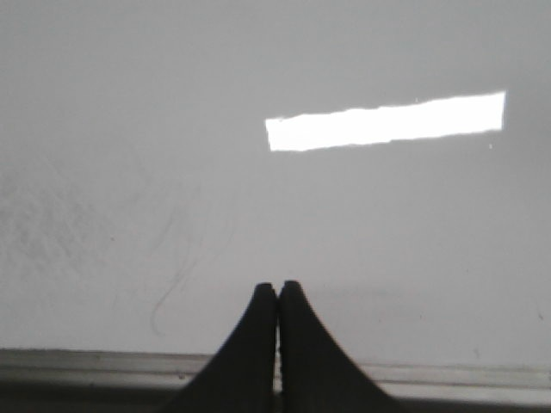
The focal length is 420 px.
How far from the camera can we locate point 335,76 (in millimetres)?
282

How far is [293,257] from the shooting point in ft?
0.82

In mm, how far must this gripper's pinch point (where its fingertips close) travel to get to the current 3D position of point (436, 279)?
141

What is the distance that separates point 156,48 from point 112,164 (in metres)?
0.10

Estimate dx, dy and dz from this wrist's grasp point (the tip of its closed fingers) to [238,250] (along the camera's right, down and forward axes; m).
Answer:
(-0.025, 0.001, 0.141)

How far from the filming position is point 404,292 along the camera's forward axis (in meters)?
0.23

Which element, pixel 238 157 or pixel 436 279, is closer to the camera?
pixel 436 279

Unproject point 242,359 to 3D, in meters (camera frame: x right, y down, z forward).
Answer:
(-0.007, 0.029, 0.076)

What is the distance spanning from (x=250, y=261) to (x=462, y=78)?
0.17 metres

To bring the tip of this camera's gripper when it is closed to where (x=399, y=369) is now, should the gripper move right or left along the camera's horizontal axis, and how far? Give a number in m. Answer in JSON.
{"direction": "right", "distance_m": 0.062}

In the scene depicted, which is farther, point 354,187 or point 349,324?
point 354,187

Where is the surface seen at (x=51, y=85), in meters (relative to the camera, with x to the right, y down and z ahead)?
(-0.177, -0.087, 0.330)

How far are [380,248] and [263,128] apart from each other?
0.11 metres

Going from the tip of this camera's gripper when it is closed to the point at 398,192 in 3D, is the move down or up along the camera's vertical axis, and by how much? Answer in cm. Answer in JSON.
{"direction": "up", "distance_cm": 3.5}

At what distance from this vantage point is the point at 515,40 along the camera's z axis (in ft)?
0.86

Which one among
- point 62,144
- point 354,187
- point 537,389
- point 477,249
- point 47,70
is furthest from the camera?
point 47,70

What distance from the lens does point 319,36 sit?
294 mm

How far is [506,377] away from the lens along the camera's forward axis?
207 mm

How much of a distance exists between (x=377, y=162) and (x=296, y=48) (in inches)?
4.03

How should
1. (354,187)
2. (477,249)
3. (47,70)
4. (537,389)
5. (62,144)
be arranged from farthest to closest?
(47,70) → (62,144) → (354,187) → (477,249) → (537,389)

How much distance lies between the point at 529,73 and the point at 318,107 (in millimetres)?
126

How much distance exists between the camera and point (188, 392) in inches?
2.62

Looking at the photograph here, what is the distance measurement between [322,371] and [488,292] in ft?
0.60

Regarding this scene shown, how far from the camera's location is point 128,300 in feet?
0.86

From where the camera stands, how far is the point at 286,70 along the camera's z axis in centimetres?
29.2

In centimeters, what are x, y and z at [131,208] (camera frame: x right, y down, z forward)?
(-9.9, 0.7, 28.3)

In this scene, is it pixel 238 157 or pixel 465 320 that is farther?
pixel 238 157
